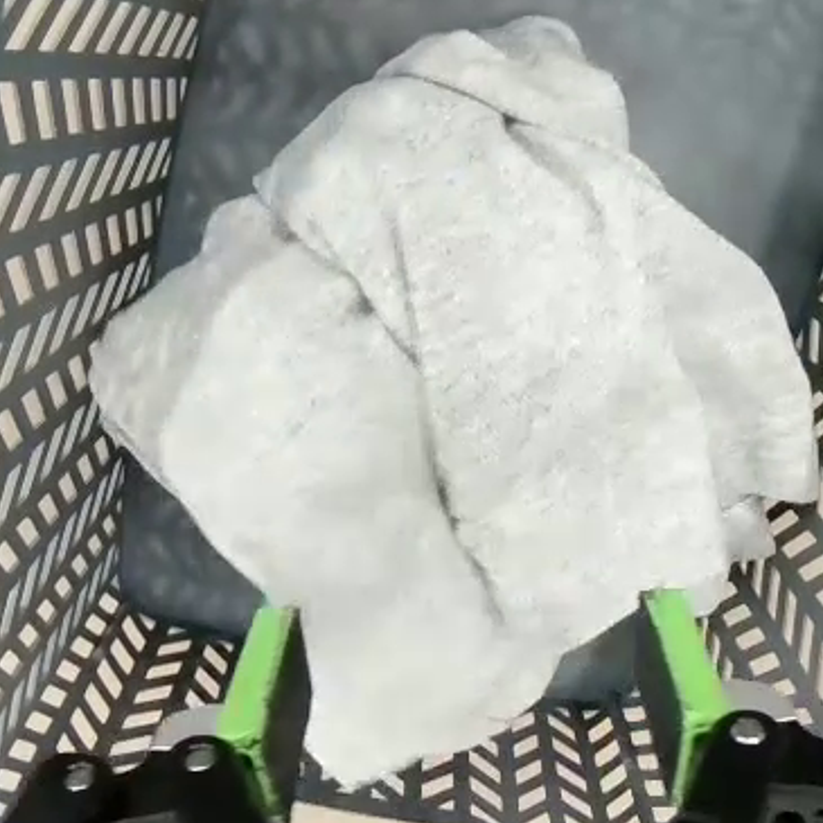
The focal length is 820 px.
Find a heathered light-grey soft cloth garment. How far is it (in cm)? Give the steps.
Location: (472, 397)
Opposite edges: (302, 134), (606, 625)
Apparent size = √((606 − 302)² + (625 − 134)²) = 577 px
Physical size ≈ 13.1 cm
Distance = focal length × physical size ÷ apparent size = 820 × 13.1 ÷ 577 = 18.6 cm
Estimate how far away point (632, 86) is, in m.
0.227
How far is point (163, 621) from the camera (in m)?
0.281
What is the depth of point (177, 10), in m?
0.190
